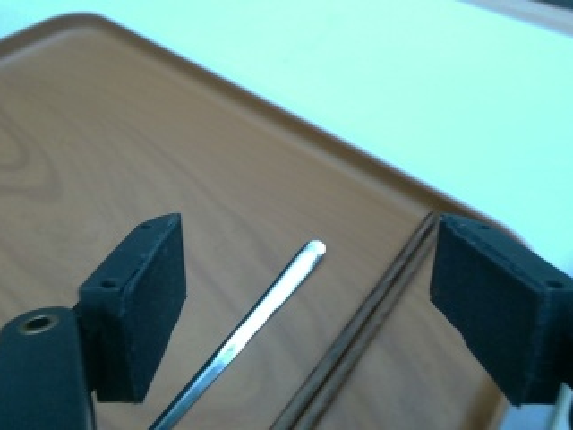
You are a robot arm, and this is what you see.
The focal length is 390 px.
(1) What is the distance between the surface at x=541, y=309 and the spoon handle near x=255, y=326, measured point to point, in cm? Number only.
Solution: 11.7
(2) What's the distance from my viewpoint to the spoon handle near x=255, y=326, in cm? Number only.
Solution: 16.5
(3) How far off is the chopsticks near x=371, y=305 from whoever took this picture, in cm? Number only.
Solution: 17.2
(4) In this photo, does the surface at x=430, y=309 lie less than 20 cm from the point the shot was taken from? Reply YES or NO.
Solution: YES
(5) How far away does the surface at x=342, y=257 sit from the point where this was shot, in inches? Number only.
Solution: 7.3
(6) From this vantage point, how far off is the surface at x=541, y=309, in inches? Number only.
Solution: 2.7
